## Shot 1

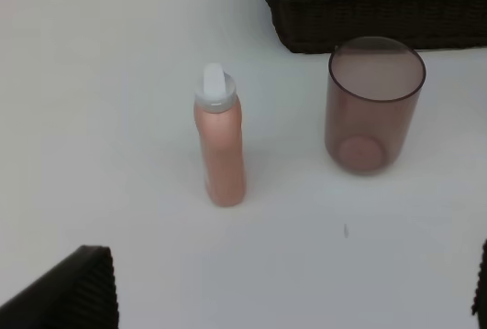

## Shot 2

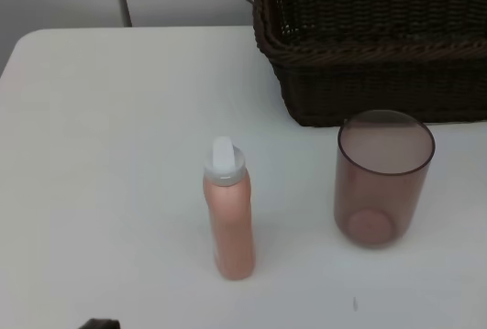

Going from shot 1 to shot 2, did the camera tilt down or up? Up
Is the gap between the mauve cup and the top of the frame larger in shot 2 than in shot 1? Yes
